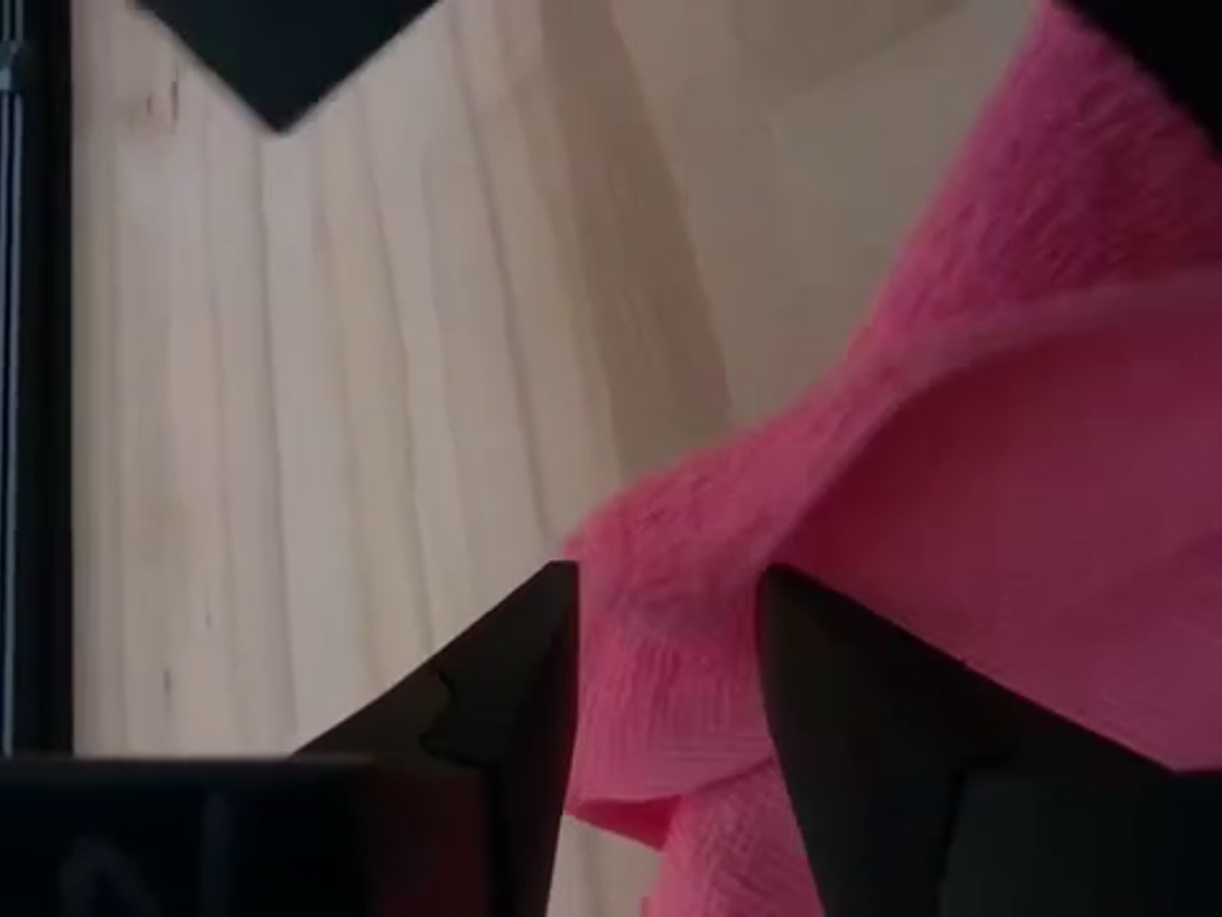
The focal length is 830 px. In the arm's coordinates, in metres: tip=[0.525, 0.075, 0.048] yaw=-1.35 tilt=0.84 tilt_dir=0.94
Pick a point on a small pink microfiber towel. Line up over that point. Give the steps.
Small pink microfiber towel: at (1088, 472)
Going straight down, the gripper lands at: (724, 614)
Gap right in the picture ≈ 0.046 m
Gap up in the picture ≈ 0.017 m
Picture right, in the arm's axes = (cos(yaw), sin(yaw)) = (cos(-1.35), sin(-1.35)) = (0.219, -0.976)
Picture up, in the arm's axes = (-sin(yaw), cos(yaw)) = (0.976, 0.219)
Move = gap right * picture right + gap up * picture up = 0.046 * (0.219, -0.976) + 0.017 * (0.976, 0.219) = (0.027, -0.041) m
Goal = tip + move = (0.525, 0.075) + (0.027, -0.041) = (0.552, 0.034) m
Length of the move = sqrt(0.027^2 + (-0.041)^2) = 0.049 m
Lined up before moving (within 0.02 m)? 0.049 >= 0.02, so no
